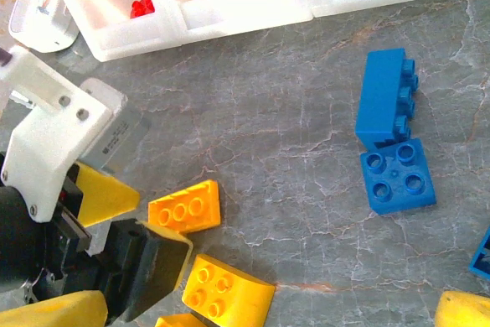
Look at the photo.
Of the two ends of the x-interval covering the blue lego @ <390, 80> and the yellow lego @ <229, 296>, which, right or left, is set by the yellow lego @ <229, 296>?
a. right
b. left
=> b
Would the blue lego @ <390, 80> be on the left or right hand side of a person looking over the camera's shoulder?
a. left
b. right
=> b
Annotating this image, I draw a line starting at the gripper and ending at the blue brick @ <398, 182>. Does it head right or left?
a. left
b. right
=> b
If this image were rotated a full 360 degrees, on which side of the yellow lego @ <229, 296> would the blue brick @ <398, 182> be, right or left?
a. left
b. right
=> b
